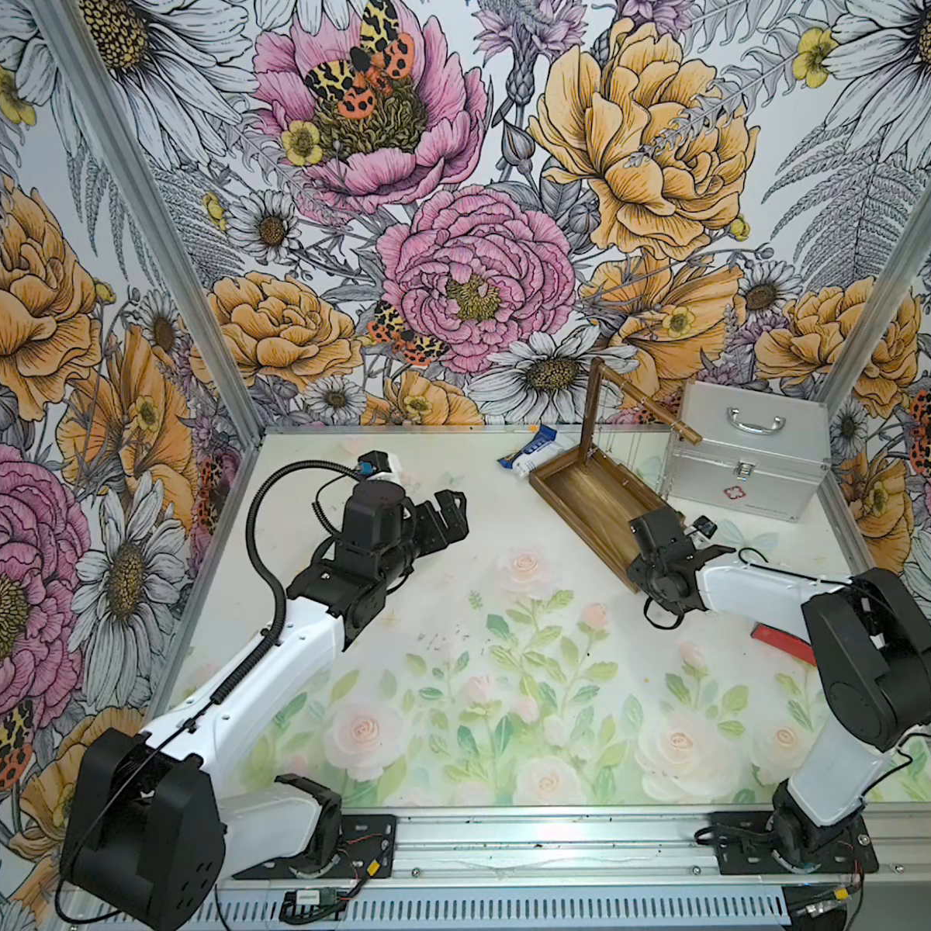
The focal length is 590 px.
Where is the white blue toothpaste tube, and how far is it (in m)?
(535, 451), 1.158 m
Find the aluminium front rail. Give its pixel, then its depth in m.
(534, 848), 0.769 m
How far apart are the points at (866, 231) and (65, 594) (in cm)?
128.6
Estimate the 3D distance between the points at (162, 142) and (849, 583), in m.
1.046
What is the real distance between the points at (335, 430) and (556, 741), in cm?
79.5
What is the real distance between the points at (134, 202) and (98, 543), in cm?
50.5
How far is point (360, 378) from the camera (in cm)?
118.2
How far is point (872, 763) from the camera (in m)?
0.552
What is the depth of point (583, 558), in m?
1.052
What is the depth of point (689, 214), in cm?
93.5
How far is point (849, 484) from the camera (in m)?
1.176
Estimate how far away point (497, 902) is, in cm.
71.9
